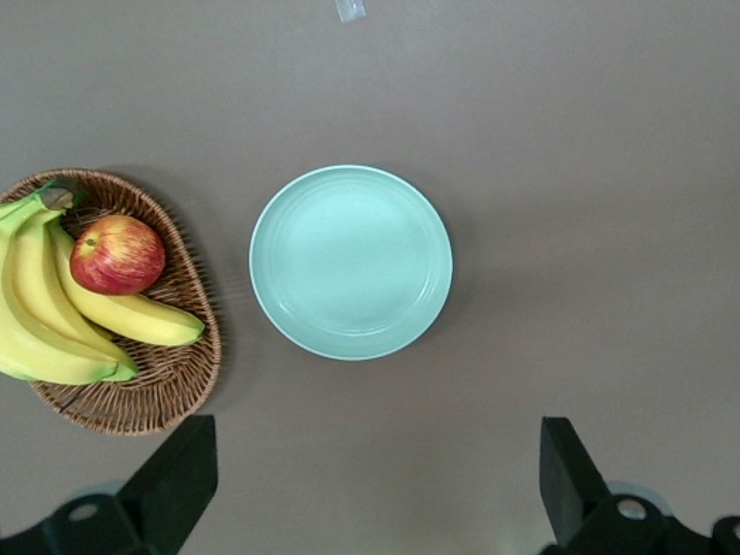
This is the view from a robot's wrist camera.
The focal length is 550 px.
- Which side of the small pale tag located at (350, 3) is the red-yellow apple not on, left or right?
- right
- If tape were laid horizontally from the left edge of the picture, which would it reach only using more tape, the red-yellow apple or the small pale tag located at (350, 3)?
- the small pale tag
